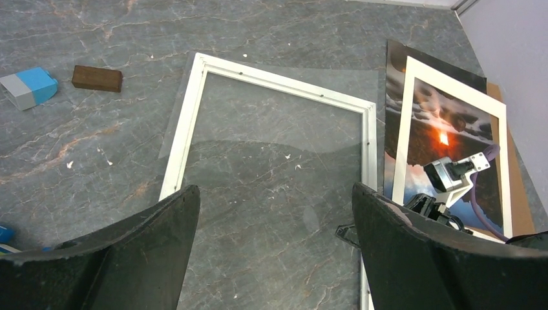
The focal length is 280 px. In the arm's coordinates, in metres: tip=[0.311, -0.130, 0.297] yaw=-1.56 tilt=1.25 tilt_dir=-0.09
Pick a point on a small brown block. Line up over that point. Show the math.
Small brown block: at (92, 77)
Spot straight below the gripper: (220, 234)
Gap right in the image ≈ -0.200 m
Gap up in the image ≈ 0.211 m
Image right, in the arm's axes = (cos(yaw), sin(yaw)) = (cos(-1.56), sin(-1.56)) = (0.011, -1.000)
Image up, in the arm's axes = (-sin(yaw), cos(yaw)) = (1.000, 0.011)
Move = gap right · image right + gap up · image up = -0.200 · (0.011, -1.000) + 0.211 · (1.000, 0.011) = (0.209, 0.202) m
Goal = tip + move = (0.311, -0.130) + (0.209, 0.202) = (0.520, 0.072) m
Length of the move = √(0.209² + 0.202²) = 0.291 m
Lined up to begin with (within 0.02 m)? 0.291 ≥ 0.02, so no
